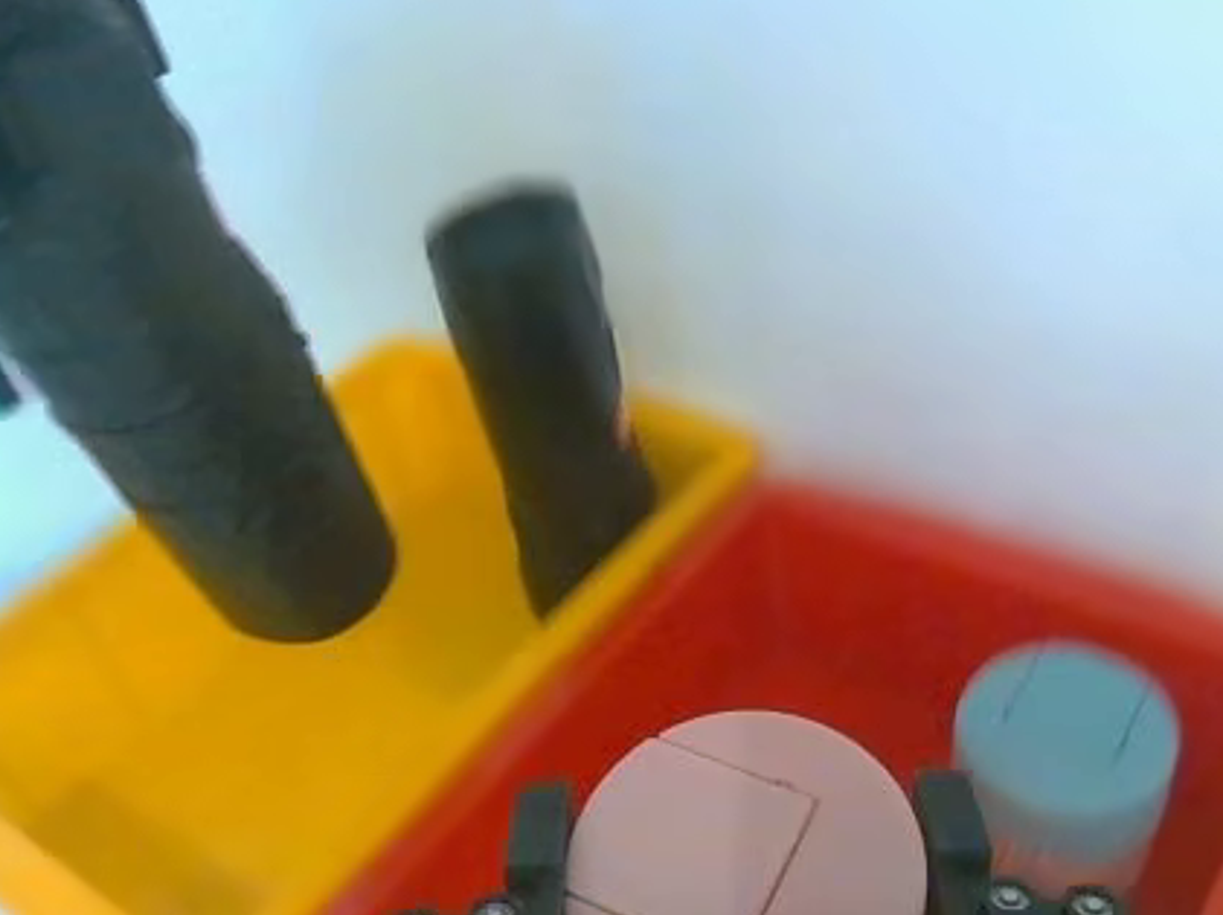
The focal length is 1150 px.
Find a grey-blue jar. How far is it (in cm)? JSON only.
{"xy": [1067, 736], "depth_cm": 25.9}
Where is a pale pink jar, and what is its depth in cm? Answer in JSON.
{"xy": [736, 884], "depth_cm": 14.2}
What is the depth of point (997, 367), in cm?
31.9
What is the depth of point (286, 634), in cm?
24.2
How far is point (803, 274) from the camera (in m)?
0.337
